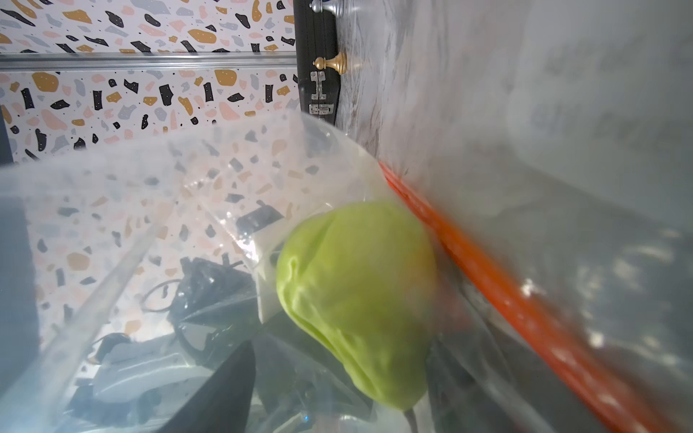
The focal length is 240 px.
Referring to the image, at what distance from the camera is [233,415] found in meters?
0.08

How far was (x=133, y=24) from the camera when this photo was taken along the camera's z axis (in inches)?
25.18

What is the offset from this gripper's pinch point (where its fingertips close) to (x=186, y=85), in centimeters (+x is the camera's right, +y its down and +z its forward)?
(-48.3, -42.5, 65.7)

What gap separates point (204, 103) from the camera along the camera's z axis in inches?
30.07

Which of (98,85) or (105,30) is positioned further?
(98,85)

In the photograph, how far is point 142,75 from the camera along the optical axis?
739 mm

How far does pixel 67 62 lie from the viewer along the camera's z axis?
0.71m

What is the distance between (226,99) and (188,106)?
0.12 metres

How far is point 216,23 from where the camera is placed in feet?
2.09

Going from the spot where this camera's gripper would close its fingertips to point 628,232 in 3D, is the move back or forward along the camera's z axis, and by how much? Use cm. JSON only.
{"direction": "back", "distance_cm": 5.8}

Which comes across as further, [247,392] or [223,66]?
[223,66]

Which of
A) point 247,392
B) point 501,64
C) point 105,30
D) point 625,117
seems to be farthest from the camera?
point 105,30

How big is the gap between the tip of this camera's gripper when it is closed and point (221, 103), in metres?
0.86

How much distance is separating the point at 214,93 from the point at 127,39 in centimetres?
24.6

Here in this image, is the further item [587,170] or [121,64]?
[121,64]

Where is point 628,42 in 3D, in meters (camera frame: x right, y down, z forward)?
(0.042, -0.023, 0.035)

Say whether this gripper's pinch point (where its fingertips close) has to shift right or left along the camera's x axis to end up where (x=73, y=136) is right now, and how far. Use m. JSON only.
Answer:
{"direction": "left", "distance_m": 0.834}

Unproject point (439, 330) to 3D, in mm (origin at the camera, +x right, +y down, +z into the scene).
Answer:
(36, 40, 89)

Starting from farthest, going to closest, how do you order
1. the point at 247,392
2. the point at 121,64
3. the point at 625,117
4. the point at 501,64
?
the point at 121,64
the point at 247,392
the point at 501,64
the point at 625,117

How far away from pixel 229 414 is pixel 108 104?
3.375 ft

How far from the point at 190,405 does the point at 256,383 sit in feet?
0.32

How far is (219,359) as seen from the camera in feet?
0.70

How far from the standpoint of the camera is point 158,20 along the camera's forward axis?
626 millimetres

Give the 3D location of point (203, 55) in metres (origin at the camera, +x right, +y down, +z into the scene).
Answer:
(-0.422, -0.454, 0.739)

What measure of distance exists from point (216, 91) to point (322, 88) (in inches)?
22.28

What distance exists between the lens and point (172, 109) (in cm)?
76.0

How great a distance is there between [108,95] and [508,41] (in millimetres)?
1063
